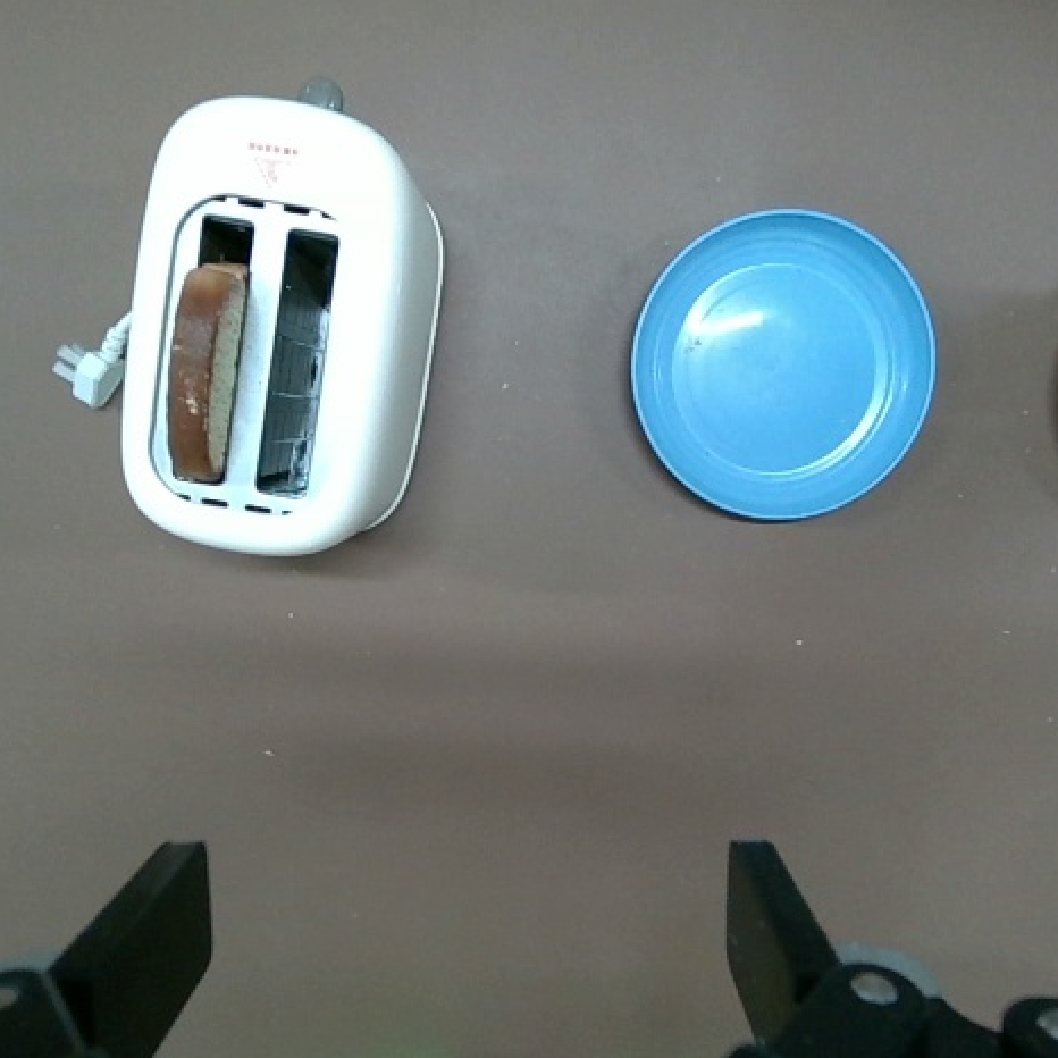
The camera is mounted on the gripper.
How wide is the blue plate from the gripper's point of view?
around 19.7 centimeters
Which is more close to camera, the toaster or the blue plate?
the toaster
